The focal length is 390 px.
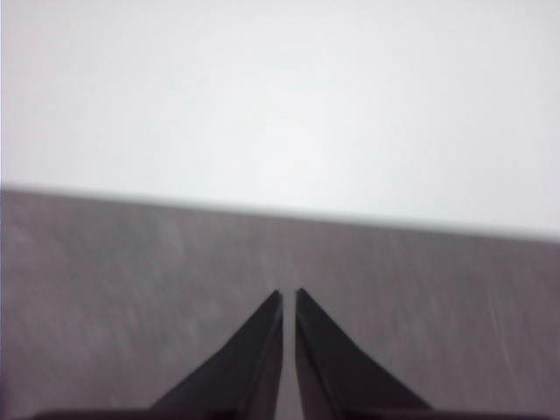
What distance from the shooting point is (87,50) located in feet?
2.283

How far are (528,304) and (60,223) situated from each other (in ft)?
2.389

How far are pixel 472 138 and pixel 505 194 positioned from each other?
126mm

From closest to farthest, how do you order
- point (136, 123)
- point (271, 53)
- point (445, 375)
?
point (445, 375) < point (271, 53) < point (136, 123)

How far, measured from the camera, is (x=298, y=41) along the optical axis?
65.2 cm

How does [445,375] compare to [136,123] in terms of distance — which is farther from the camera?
[136,123]

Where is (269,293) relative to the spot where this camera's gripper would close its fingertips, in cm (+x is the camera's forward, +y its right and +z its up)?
(39.7, -2.5, -8.2)

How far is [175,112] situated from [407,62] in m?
0.411

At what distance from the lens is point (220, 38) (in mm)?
663

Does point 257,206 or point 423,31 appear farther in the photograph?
point 257,206

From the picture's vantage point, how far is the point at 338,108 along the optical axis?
685 mm

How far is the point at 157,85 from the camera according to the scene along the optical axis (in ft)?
2.316

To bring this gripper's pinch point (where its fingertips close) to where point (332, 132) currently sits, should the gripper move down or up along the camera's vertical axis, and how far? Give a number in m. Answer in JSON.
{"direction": "up", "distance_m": 0.166}

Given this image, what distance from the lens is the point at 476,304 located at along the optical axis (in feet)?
1.769

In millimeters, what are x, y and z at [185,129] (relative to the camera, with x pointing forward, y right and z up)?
(731, -188, 148)

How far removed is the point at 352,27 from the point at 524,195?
16.76 inches

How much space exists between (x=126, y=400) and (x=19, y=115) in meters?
0.651

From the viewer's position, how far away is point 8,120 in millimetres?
761

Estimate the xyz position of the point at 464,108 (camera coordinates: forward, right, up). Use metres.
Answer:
(0.665, 0.297, 0.168)

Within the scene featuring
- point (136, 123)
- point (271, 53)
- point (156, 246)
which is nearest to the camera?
point (156, 246)

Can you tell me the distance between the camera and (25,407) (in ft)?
1.077

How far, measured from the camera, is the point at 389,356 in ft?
1.411

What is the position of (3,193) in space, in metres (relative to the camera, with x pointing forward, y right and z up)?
(0.759, -0.543, 0.029)

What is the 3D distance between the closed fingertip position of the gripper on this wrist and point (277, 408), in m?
0.274

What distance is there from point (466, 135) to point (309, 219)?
12.40 inches

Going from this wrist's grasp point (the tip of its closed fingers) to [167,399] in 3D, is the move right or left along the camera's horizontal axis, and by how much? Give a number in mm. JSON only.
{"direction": "left", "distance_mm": 22}
